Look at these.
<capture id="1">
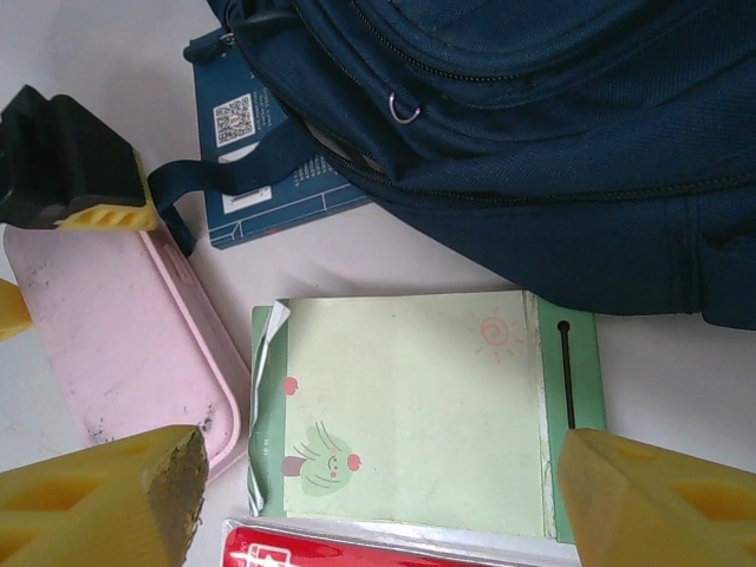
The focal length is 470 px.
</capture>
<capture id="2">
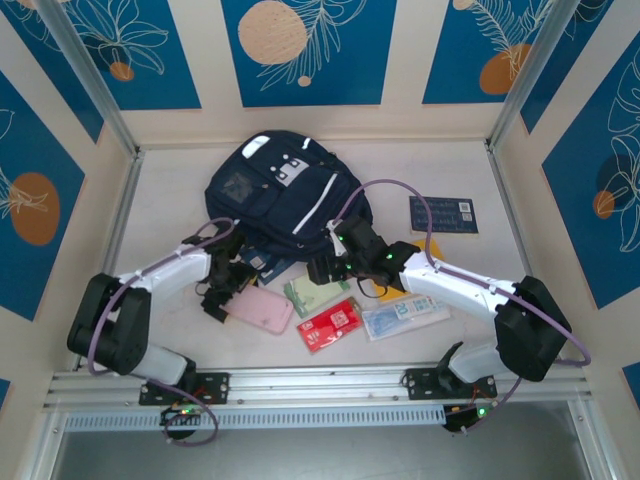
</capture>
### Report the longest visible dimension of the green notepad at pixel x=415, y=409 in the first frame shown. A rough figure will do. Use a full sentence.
The actual length of the green notepad at pixel x=415, y=409 in the first frame shown is close to 0.14 metres.

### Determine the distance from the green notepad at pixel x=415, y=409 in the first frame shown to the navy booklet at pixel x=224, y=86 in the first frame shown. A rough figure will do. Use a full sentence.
Between the green notepad at pixel x=415, y=409 in the first frame shown and the navy booklet at pixel x=224, y=86 in the first frame shown, the distance is 0.20 metres.

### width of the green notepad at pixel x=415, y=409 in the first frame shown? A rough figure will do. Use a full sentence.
The green notepad at pixel x=415, y=409 in the first frame shown is approximately 0.09 metres in width.

